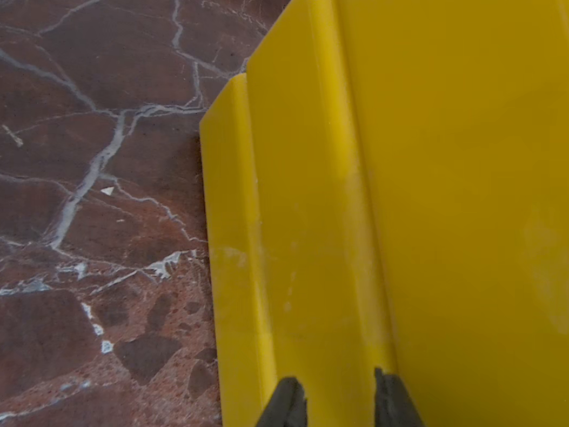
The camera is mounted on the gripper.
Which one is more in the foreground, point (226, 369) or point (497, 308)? Point (497, 308)
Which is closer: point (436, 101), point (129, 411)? Point (436, 101)
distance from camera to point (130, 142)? 23.5 cm
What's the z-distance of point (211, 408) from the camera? 22.9 cm
